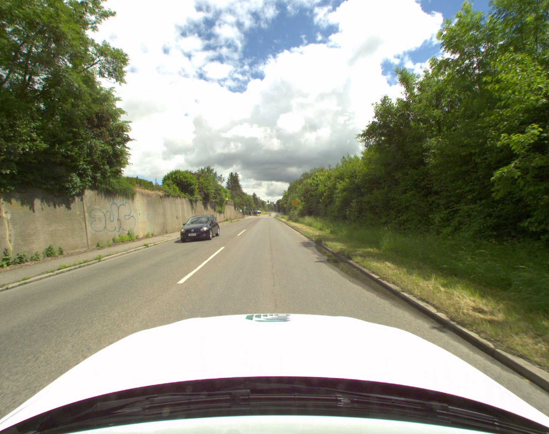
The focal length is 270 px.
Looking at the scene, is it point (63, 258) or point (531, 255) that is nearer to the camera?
point (531, 255)

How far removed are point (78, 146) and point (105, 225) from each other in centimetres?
476

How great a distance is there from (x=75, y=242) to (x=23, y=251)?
2.64 meters

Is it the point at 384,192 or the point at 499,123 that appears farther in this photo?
the point at 384,192

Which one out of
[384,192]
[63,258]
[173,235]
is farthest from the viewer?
[173,235]

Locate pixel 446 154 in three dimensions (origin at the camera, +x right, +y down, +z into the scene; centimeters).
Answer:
(579, -210, 946)

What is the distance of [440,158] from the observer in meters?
9.74

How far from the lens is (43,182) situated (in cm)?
1023

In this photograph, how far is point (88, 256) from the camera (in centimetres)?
1073

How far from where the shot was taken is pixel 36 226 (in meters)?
9.80

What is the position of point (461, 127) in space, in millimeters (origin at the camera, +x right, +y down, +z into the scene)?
(5571, -2655, 8373)

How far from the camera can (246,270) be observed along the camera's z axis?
7.12m

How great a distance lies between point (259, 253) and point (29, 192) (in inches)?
343

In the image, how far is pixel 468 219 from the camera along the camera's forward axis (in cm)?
894

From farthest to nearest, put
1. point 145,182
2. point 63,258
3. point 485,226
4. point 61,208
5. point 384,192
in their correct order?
1. point 145,182
2. point 384,192
3. point 61,208
4. point 63,258
5. point 485,226

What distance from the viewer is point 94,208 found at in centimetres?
1335

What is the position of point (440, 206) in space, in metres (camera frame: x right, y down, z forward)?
(6.94, -0.45, 11.78)

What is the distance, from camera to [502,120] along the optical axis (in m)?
7.13

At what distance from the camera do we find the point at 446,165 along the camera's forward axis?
9674 millimetres

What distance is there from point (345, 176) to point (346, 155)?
9.20 m

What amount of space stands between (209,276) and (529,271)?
6218 millimetres

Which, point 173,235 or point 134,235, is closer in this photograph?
point 134,235

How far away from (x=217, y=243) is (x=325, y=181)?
2484cm
